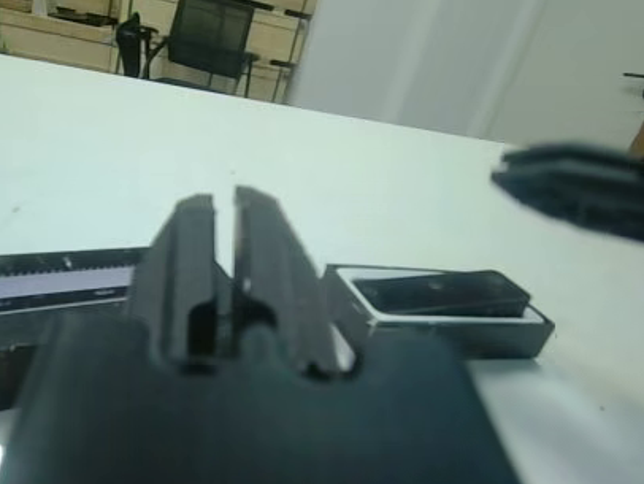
Prompt: What's the depth to the spot at column 530, row 80 in m? Return JSON.
Response: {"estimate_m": 2.48}

Prompt: Along the viewing direction, how far away is the spot at column 351, row 24 in m? Return JSON.
Response: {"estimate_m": 2.05}

Prompt: i need the depth for the spot at column 592, row 121
(Unit: m) Return JSON.
Response: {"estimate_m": 2.27}

Prompt: How far does the spot at column 230, row 191 lie from the point of view of this shot in m? Return JSON.
Response: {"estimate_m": 0.36}

Prompt: Quick one: depth of the spot at column 586, row 134 in m? Return JSON.
Response: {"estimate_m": 2.28}

Prompt: If I'm looking through this camera, how far away is the spot at column 522, row 127 in m? Return JSON.
Response: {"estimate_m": 2.50}

Prompt: Measure the straight-line distance from the spot at column 230, row 191 to the spot at column 522, row 127. (Unit: m) Return JSON.
Response: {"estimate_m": 2.42}

Prompt: Roughly how far is the spot at column 351, row 24 from the spot at column 530, row 80 in the actual scene in m? Return JSON.
Response: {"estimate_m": 0.96}

